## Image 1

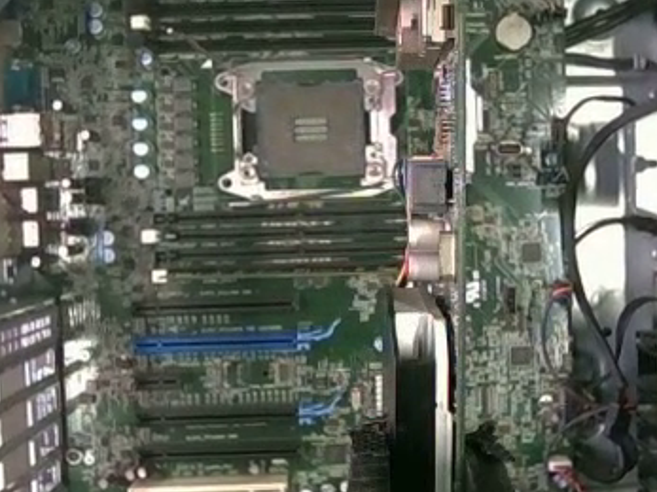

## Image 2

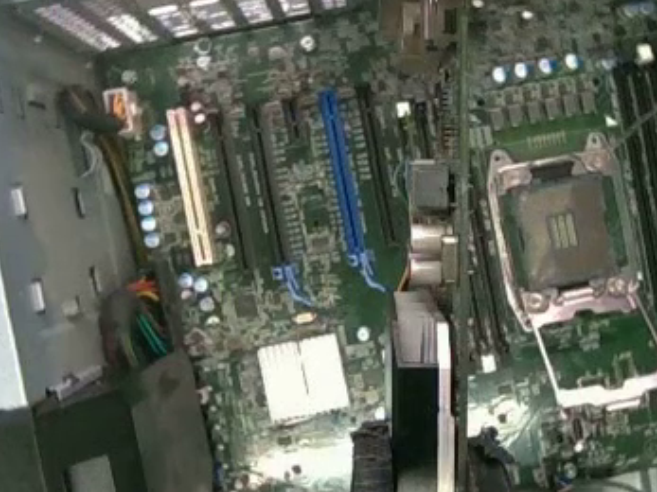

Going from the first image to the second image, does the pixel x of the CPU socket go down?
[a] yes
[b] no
[b] no
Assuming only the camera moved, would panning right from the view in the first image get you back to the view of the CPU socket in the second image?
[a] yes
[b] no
[b] no
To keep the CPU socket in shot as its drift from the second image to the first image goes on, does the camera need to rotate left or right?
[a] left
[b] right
[a] left
